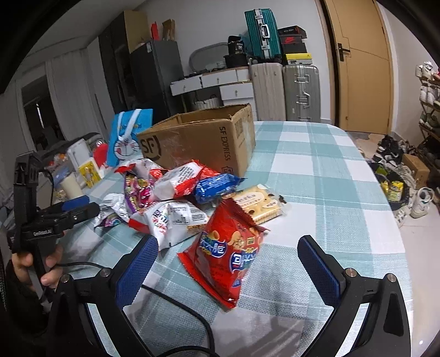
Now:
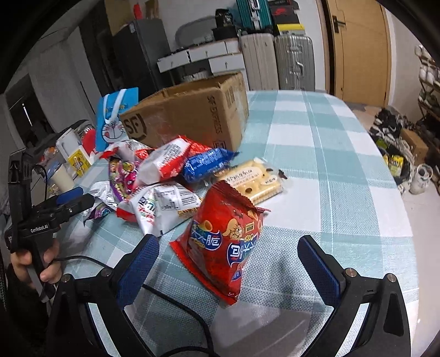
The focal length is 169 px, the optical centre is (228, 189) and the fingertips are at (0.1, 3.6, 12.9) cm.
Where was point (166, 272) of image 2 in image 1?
[172, 279]
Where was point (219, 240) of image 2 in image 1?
[224, 248]
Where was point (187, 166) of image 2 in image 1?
[198, 187]
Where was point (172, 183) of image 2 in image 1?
[184, 201]
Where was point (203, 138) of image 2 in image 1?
[213, 163]
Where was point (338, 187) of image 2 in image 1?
[334, 211]
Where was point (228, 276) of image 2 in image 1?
[230, 282]
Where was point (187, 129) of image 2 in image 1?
[199, 154]
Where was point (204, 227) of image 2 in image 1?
[212, 236]
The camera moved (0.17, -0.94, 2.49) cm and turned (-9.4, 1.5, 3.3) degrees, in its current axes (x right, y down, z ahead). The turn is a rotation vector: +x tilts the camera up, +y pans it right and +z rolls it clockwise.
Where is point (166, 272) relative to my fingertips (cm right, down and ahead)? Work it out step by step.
Match in image 1: (172, 279)
Lens distortion: too large to triangulate
Estimated depth ≈ 15.8 cm
Right of the camera ≈ -6.6 cm
Down from the camera ≈ 8.9 cm
Offset = (right, down, depth) - fingertips = (-6.6, 8.9, 15.8) - (0.1, 3.6, 12.9) = (-6.7, 5.3, 2.9) cm
Is that point where the fingertips would close? no
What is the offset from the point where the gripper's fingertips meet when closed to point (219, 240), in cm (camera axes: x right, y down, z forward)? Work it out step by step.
Match in image 1: (224, 248)
Lens distortion: small
With the camera's turn undone = (224, 248) rotated by (9.4, -1.5, -3.3) degrees = (222, 219)
Parallax in y = 219 - 240 = -21 px
Pixels from centre = 219 - 189 = 30 px
Depth = (focal length · move down - pixels from centre · move ahead) / parallax = (169 · (-0.94) - 30 · 2.49) / (-21) = (-158.86 - 74.7) / (-21) = -233.56 / (-21) = 11.1 cm
Right of the camera = (x - centre x) · depth / focal length = (219 - 228) · 11.1 / 169 = -0.6 cm
Down from the camera = (y - centre y) · depth / focal length = (240 - 189) · 11.1 / 169 = 3.3 cm
Offset = (right, down, depth) - fingertips = (-0.6, 3.3, 11.1) - (0.1, 3.6, 12.9) = (-0.7, -0.3, -1.8) cm
Is that point where the fingertips would close? yes
